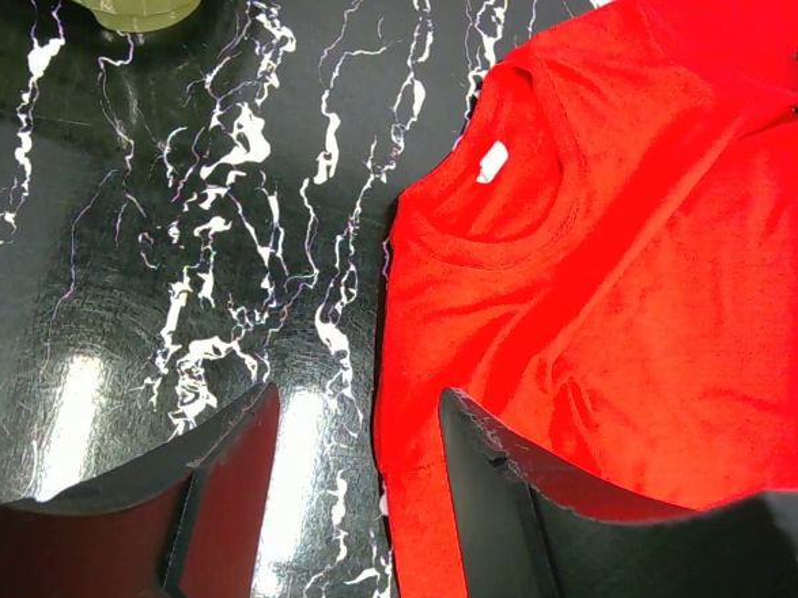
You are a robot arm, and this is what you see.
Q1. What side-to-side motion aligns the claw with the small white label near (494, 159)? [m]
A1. Around 0.096 m to the right.

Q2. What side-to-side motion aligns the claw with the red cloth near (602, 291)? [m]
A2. Around 0.185 m to the right.

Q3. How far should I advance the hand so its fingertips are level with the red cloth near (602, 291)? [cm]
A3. The red cloth near (602, 291): 20.9 cm.

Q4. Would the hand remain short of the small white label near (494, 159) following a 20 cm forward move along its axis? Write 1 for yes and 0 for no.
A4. 1

